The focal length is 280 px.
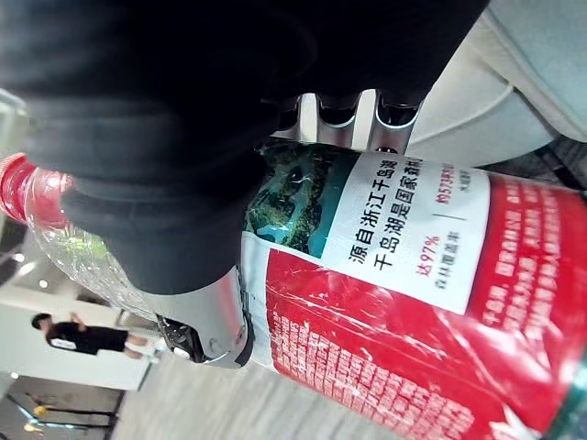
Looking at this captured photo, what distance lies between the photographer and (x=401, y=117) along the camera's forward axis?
0.114 metres

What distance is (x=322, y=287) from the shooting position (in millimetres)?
81

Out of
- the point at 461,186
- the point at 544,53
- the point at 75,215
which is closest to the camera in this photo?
the point at 75,215

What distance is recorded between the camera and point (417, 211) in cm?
7.6

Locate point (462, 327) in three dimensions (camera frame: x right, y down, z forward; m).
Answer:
(0.043, 0.024, 0.068)

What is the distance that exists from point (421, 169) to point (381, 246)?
1.01 inches

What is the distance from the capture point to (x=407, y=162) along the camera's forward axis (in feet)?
0.263

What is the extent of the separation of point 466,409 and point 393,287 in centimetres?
3.8

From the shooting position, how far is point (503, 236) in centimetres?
7.0

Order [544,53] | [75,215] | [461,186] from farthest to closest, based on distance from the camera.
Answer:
[544,53], [461,186], [75,215]

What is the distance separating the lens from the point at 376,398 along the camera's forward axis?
85 mm

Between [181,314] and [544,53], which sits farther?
[544,53]

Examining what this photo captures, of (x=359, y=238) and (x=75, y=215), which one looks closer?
(x=75, y=215)

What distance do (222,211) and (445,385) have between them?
7.3 cm

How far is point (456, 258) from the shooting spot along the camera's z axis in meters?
0.071

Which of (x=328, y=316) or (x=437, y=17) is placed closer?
(x=437, y=17)

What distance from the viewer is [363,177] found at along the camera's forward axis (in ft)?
0.265

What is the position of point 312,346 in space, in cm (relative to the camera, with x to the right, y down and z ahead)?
(0.8, 3.6, 8.6)

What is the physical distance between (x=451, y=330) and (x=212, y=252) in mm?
61

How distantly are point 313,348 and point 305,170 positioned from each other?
5.5 cm

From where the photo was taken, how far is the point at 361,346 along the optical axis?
0.078 m

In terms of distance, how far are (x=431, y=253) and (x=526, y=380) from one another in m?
0.035

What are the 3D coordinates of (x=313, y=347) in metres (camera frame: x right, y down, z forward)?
(0.008, 0.036, 0.086)
